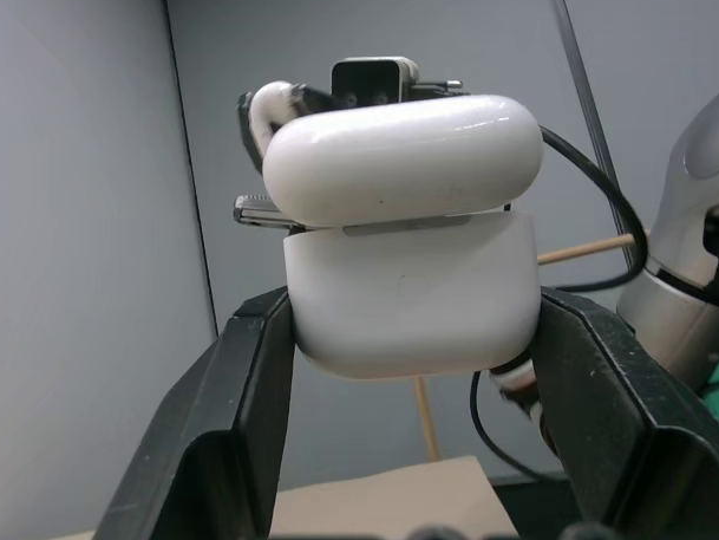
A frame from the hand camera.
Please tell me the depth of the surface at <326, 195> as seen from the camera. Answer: I'd say 8.1cm.
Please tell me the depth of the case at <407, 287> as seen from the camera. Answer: I'd say 8.9cm.
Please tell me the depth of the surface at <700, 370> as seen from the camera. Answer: I'd say 26.7cm.
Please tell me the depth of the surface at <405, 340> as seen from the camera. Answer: I'd say 8.8cm.
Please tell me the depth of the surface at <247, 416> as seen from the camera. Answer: I'd say 6.3cm.
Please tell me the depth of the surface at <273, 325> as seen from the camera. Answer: I'd say 8.4cm.
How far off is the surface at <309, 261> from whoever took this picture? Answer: Approximately 9.0cm.
